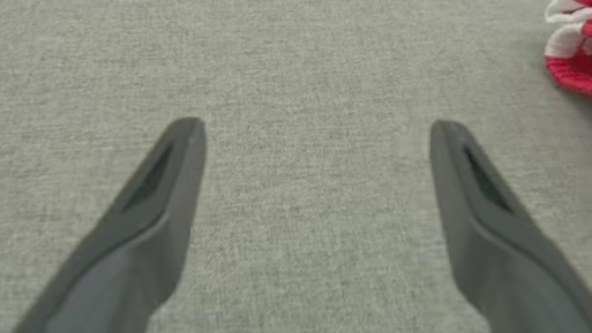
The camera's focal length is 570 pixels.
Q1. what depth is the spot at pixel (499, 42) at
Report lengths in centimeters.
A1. 23.5 centimeters.

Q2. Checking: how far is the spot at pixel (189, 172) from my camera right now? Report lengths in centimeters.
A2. 9.3 centimeters.

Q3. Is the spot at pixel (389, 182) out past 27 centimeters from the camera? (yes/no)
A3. No.

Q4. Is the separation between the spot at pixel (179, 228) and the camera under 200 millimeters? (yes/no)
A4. Yes.

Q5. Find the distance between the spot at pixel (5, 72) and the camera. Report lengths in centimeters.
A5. 20.2 centimeters.

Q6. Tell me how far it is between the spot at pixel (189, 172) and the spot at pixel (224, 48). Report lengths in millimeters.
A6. 134 millimeters.

